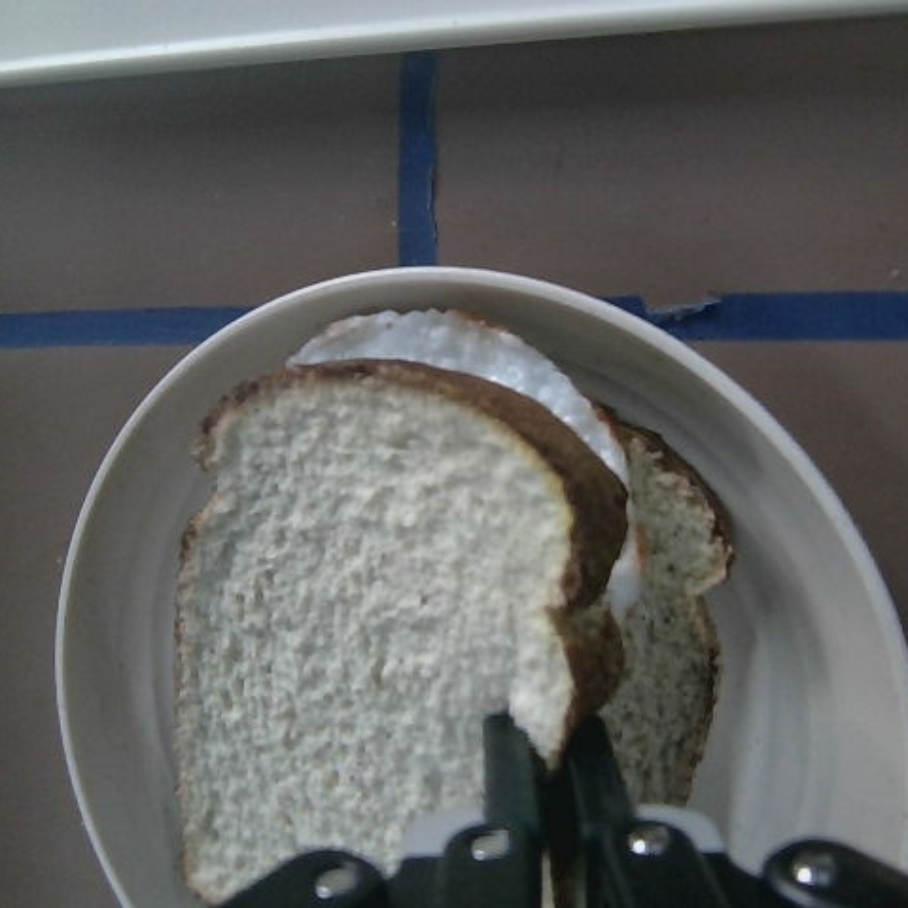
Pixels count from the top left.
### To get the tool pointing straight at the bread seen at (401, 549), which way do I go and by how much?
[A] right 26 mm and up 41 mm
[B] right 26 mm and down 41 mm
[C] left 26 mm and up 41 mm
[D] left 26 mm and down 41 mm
[C] left 26 mm and up 41 mm

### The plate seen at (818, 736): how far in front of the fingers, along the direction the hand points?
15 mm

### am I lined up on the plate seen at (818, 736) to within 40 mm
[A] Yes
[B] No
[B] No

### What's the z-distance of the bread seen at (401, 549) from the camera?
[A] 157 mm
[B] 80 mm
[A] 157 mm

